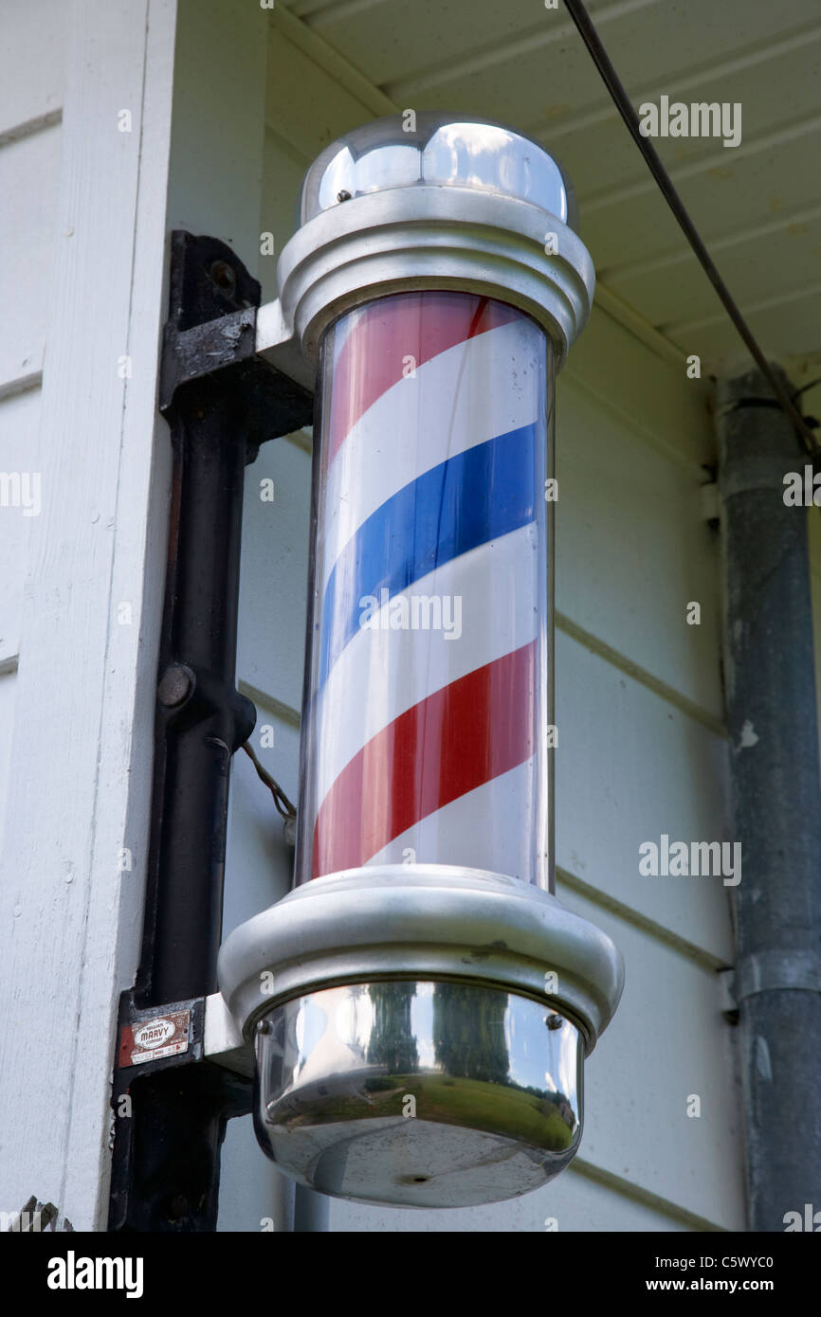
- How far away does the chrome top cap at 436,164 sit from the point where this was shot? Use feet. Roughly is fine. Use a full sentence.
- The distance between the camera and the chrome top cap at 436,164 comes out to 7 ft.
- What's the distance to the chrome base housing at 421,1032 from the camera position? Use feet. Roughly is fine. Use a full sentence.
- The estimated depth of the chrome base housing at 421,1032 from the camera is 6 ft.
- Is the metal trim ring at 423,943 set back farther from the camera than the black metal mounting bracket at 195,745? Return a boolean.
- false
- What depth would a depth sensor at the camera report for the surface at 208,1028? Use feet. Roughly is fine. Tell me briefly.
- The surface at 208,1028 is at a depth of 6 ft.
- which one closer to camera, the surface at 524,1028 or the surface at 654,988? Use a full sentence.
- Of the surface at 524,1028 and the surface at 654,988, the camera is closer to the surface at 524,1028.
